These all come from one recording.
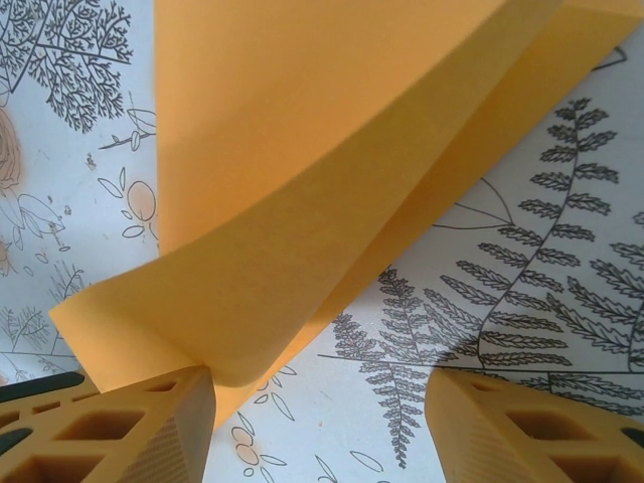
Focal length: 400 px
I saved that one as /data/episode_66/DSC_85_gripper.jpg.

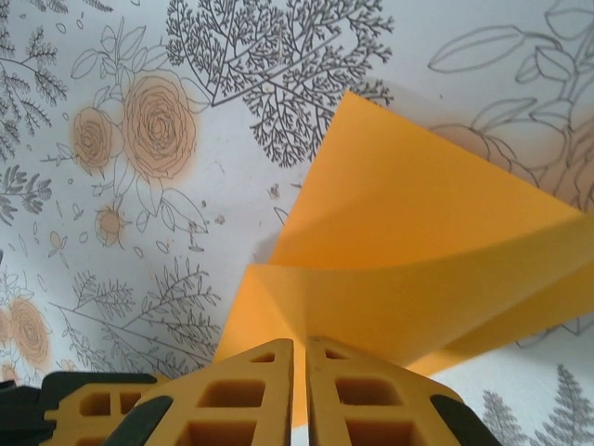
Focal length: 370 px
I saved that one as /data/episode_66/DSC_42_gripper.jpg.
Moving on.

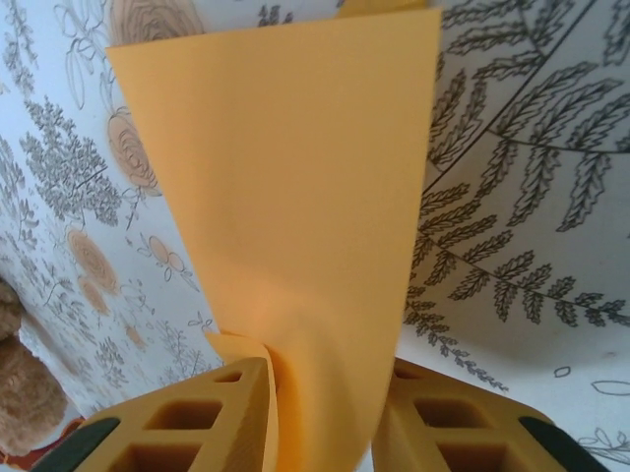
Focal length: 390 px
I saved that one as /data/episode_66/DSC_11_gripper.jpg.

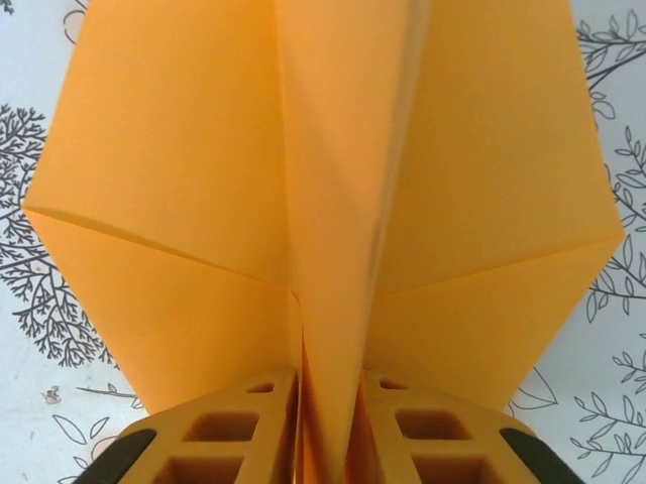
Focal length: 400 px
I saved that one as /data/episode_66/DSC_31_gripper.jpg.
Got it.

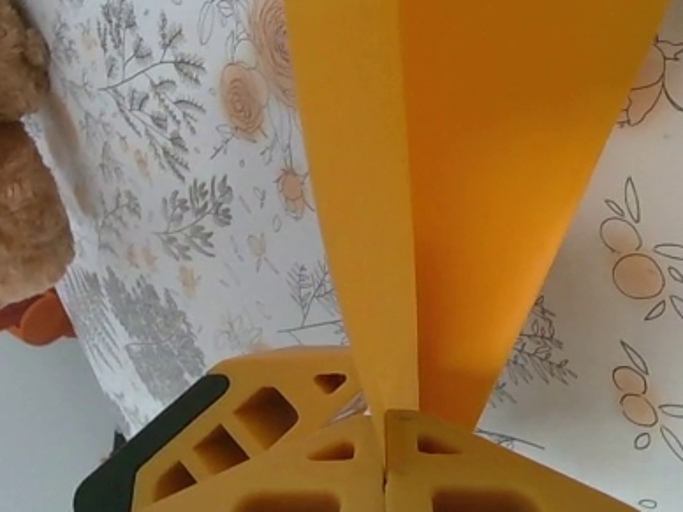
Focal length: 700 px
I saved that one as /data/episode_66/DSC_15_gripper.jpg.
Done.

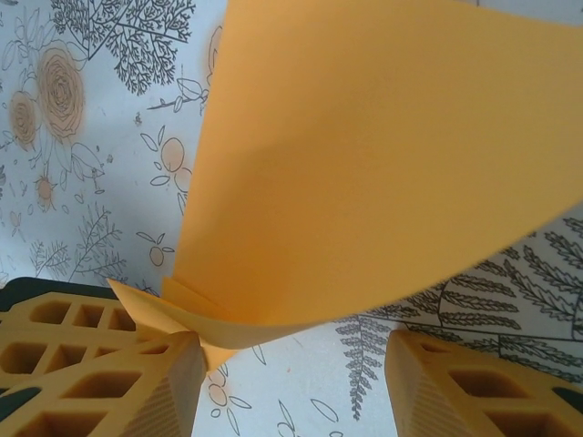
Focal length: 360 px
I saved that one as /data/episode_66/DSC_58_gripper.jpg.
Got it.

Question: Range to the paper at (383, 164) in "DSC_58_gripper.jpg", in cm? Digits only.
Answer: 8.2

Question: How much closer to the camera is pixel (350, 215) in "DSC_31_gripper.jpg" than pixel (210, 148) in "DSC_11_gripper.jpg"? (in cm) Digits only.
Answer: 2.7

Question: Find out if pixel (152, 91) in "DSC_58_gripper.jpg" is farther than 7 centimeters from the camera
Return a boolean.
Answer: True

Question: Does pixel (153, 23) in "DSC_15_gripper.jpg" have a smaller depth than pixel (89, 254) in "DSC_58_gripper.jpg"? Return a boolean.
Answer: False

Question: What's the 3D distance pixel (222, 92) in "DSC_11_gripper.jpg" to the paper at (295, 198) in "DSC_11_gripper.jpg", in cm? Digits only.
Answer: 2.8

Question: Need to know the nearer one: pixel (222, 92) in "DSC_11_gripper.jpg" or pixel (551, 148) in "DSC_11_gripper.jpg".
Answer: pixel (551, 148) in "DSC_11_gripper.jpg"

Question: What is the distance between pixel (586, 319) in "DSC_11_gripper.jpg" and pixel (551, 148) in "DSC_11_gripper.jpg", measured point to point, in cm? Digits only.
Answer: 3.4

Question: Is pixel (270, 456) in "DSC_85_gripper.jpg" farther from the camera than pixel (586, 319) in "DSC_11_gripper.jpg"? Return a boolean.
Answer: True

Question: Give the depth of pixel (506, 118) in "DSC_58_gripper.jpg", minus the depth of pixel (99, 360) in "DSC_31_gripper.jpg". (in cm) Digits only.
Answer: -2.8

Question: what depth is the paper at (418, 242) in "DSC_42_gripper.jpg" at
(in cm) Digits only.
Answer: 9.9

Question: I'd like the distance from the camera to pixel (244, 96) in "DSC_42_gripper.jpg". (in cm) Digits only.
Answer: 11.9

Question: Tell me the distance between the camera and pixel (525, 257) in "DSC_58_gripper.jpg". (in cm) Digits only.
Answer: 7.4

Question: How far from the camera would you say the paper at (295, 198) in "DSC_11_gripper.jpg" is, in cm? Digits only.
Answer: 8.4

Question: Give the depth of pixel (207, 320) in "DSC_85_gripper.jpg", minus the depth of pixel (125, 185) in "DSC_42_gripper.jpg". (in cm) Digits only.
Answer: -7.1

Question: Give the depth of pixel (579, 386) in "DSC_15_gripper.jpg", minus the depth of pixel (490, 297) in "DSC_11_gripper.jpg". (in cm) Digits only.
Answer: 9.8

